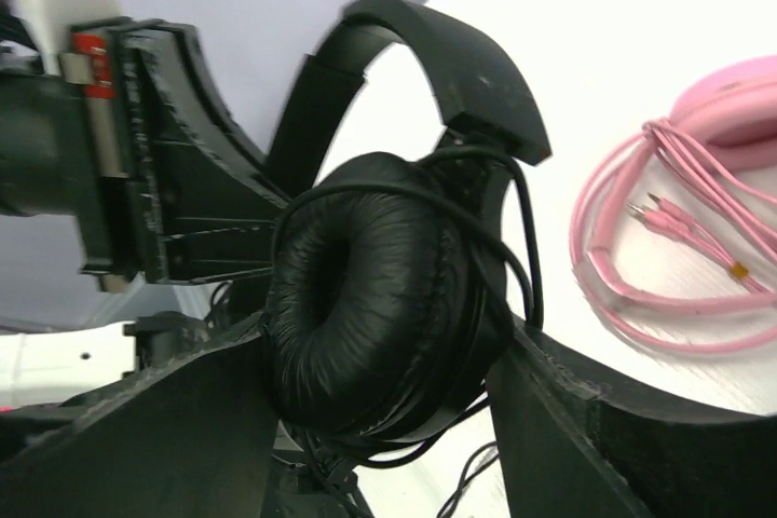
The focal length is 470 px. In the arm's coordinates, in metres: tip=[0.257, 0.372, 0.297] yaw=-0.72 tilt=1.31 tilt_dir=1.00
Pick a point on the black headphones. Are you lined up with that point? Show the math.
Black headphones: pixel (390, 317)
Where the gripper would land if it went straight down: (551, 398)
Gap right in the image ≈ 0.024 m, after correcting for the viewing angle (in raw pixels, the point is left of the landing spot)
Gap up in the image ≈ -0.015 m, after correcting for the viewing angle (in raw pixels, the point is above the landing spot)
Image right, in the arm's axes = (cos(yaw), sin(yaw)) = (cos(-0.72), sin(-0.72)) = (0.752, -0.659)
Image up, in the arm's axes = (-sin(yaw), cos(yaw)) = (0.659, 0.752)
Move = gap right × image right + gap up × image up = 0.024 × (0.752, -0.659) + (-0.015) × (0.659, 0.752) = (0.008, -0.027) m
New position = tip + move = (0.257, 0.372) + (0.008, -0.027) = (0.265, 0.345) m
Length of the move = √(0.008² + (-0.027)²) = 0.028 m
Lined up (within 0.02 m)? 0.028 ≥ 0.02, so no
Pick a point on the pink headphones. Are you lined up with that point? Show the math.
Pink headphones: pixel (765, 116)
Where the gripper would land if it went straight down: (551, 398)
Gap right in the image ≈ 0.172 m
Gap up in the image ≈ 0.163 m
Image right, in the arm's axes = (cos(yaw), sin(yaw)) = (cos(-0.72), sin(-0.72)) = (0.752, -0.659)
Image up, in the arm's axes = (-sin(yaw), cos(yaw)) = (0.659, 0.752)
Move = gap right × image right + gap up × image up = 0.172 × (0.752, -0.659) + 0.163 × (0.659, 0.752) = (0.237, 0.009) m
New position = tip + move = (0.257, 0.372) + (0.237, 0.009) = (0.494, 0.381) m
Length of the move = √(0.237² + 0.009²) = 0.237 m
Lined up (within 0.02 m)? 0.237 ≥ 0.02, so no
